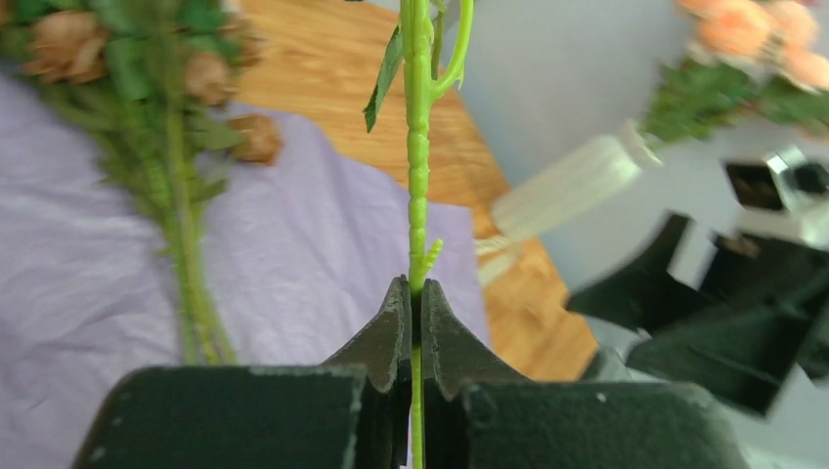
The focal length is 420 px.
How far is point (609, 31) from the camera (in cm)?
68.6
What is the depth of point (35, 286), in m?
0.249
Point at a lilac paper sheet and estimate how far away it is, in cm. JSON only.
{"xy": [306, 244], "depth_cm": 39.1}
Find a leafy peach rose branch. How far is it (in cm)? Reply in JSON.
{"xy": [750, 72], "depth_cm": 48.0}
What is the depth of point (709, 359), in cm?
23.5
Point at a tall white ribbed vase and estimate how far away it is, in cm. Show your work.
Location: (596, 171)
Endpoints: (538, 173), (570, 219)
Size in the image = √((570 − 538)² + (219 − 173)²) = 56 px
Actual size ≈ 8.3 cm
Distance from the camera = focal length × actual size ÷ size in the image = 420 × 8.3 ÷ 56 = 62.3 cm
